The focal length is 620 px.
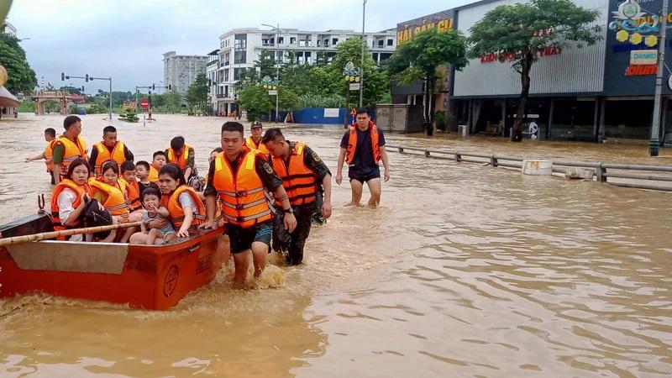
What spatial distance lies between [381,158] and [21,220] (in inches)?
225

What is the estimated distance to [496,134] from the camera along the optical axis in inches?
1586

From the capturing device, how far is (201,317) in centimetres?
510

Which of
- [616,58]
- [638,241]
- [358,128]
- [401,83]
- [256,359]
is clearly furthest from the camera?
[401,83]

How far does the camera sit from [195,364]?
423 centimetres

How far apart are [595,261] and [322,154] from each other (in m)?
16.7

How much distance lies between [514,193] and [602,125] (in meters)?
22.2

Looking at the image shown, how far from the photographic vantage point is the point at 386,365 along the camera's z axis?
4.24 m

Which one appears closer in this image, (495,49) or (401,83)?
(495,49)

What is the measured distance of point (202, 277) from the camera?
224 inches

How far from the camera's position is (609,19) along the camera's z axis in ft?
100

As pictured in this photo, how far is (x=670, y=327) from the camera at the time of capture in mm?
5000

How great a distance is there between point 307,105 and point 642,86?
129 feet

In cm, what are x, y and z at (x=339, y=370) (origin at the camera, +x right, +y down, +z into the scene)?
(3, 122, 416)

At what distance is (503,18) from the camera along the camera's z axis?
3322cm

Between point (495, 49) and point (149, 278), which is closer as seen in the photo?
point (149, 278)

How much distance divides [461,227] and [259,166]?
4.61 m

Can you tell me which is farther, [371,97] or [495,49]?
[371,97]

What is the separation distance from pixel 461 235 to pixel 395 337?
405 cm

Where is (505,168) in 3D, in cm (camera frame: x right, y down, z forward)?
(509, -62, 1864)

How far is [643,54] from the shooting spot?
23375 mm

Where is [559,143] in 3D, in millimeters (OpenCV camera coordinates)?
(11844, -2431, 32938)

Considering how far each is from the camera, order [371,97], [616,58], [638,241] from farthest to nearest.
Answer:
[371,97] → [616,58] → [638,241]
